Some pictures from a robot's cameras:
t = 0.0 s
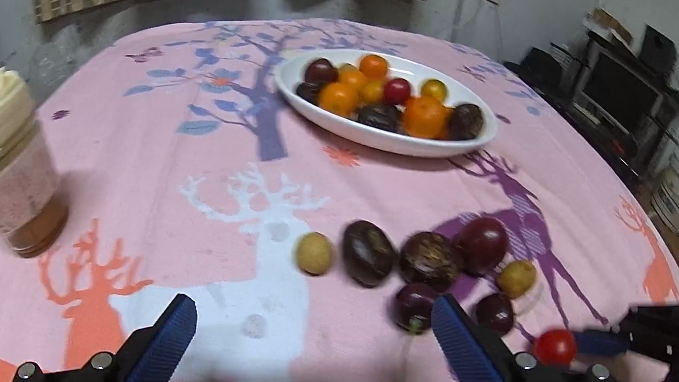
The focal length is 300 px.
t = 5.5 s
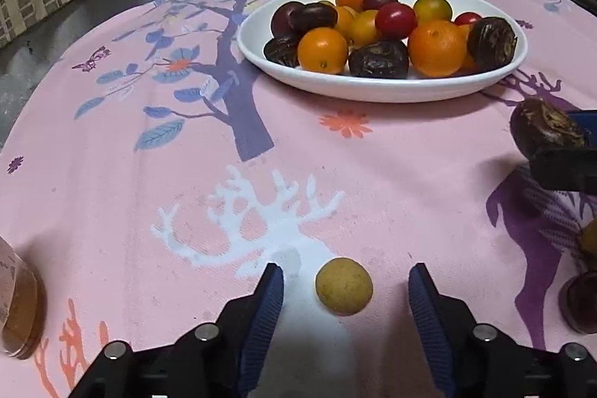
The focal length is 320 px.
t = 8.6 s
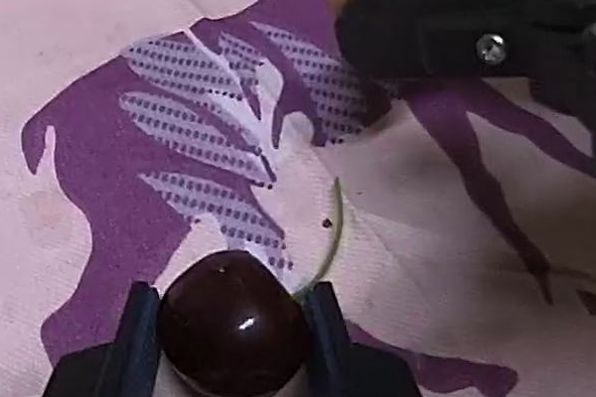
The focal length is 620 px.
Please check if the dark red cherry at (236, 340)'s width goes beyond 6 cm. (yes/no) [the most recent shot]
No

